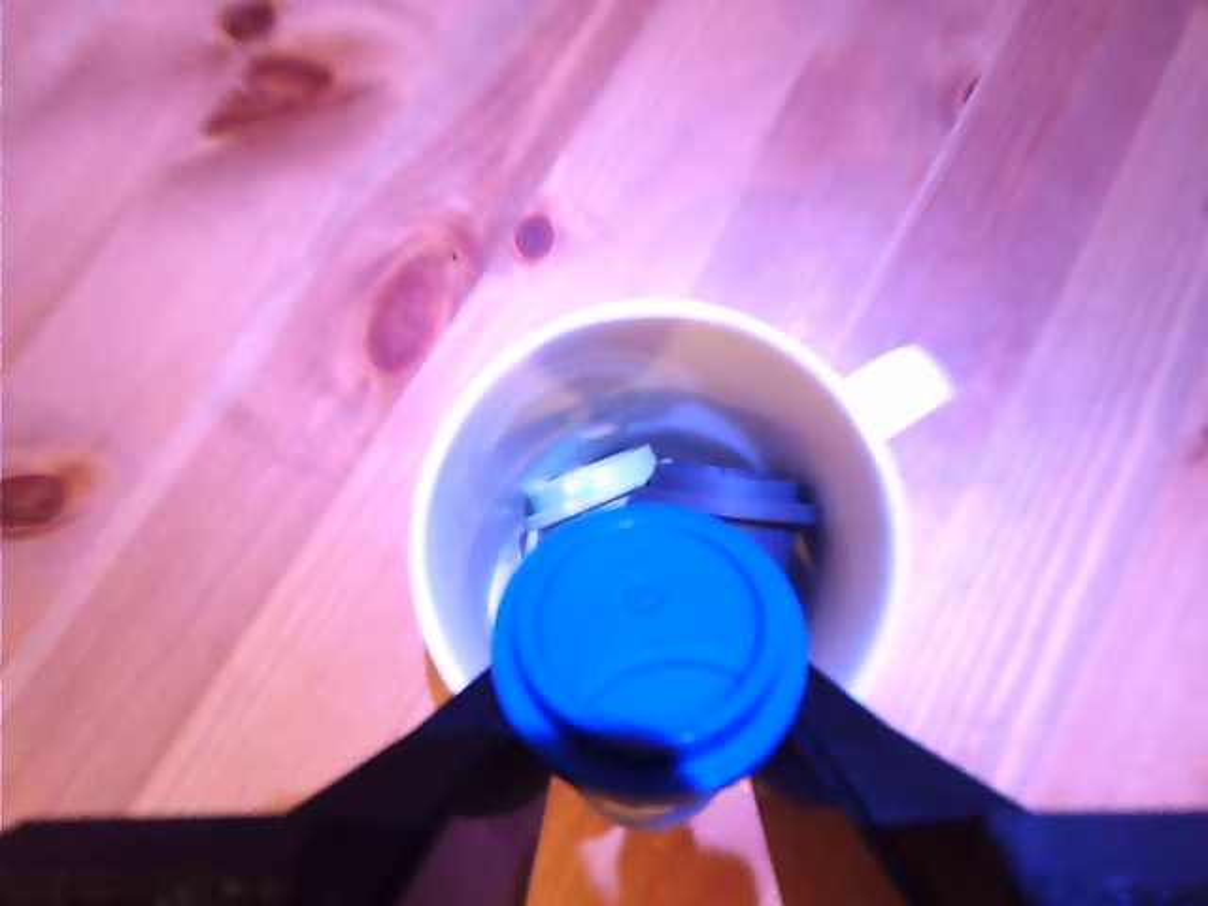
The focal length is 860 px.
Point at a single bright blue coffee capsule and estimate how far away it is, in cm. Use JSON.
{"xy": [650, 652], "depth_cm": 8.1}
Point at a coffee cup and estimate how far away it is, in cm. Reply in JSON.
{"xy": [650, 378], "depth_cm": 17.7}
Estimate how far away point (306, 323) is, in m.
0.23
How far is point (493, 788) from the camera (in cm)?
9.6
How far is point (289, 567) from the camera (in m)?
0.22
